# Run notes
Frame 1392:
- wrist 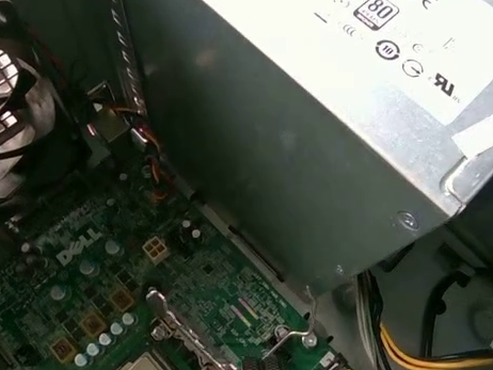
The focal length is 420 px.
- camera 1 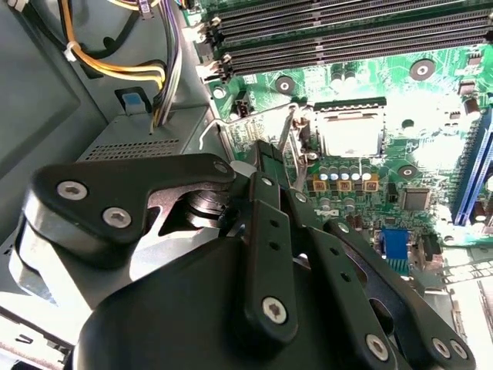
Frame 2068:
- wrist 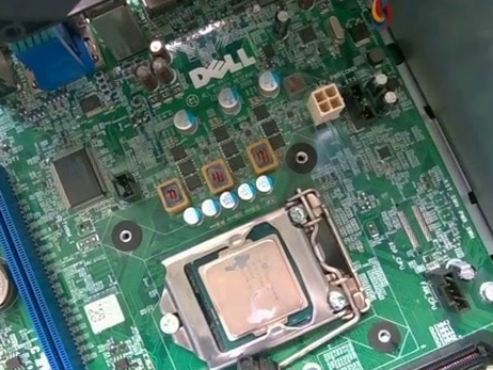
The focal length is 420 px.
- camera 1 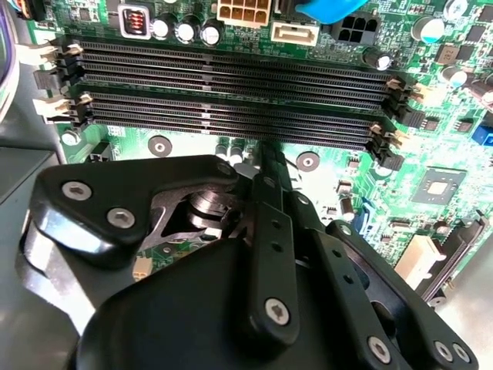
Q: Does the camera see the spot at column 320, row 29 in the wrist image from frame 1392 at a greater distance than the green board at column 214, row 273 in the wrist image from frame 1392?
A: no
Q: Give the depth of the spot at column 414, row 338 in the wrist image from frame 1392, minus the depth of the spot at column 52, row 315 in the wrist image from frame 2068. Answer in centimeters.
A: 8.5
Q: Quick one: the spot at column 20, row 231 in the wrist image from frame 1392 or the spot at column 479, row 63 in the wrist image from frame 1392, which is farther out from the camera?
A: spot at column 20, row 231 in the wrist image from frame 1392
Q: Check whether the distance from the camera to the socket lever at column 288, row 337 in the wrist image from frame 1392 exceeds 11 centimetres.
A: yes
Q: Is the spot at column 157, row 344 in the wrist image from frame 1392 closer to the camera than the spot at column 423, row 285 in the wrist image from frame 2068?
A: no
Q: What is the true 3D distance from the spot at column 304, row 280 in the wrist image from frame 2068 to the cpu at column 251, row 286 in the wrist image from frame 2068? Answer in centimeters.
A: 2.0
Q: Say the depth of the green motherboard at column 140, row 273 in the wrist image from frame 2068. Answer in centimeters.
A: 16.1
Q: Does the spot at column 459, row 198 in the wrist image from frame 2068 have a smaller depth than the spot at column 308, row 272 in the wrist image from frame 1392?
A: yes
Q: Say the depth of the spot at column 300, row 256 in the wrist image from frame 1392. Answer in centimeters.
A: 19.2
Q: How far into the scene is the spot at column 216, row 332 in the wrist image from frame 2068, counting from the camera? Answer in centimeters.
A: 15.4
